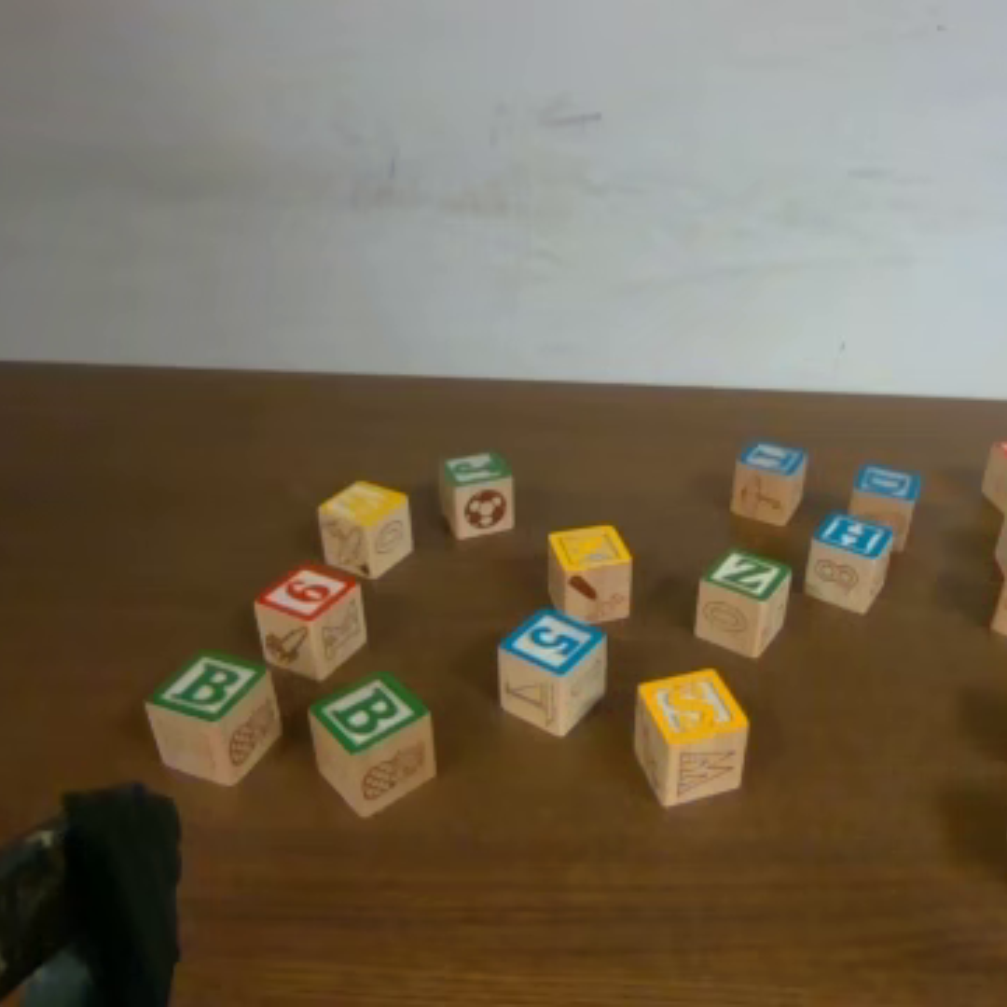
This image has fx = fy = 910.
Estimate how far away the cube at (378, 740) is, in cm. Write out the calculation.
True size ~ 4.2 cm
Edge pixels: (320, 770), (430, 715)
Apparent size = sqrt((430 - 320)**2 + (770 - 715)**2) = 123 px
Depth = focal length * true size / apparent size = 910 * 4.2 / 123 = 31.1 cm
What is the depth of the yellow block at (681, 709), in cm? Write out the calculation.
True size ~ 2.8 cm
Edge pixels: (651, 717), (730, 697)
Apparent size = sqrt((730 - 651)**2 + (717 - 697)**2) = 81 px
Depth = focal length * true size / apparent size = 910 * 2.8 / 81 = 31.5 cm
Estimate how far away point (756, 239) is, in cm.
57.2
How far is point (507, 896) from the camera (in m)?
0.278
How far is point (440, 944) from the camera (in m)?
0.264
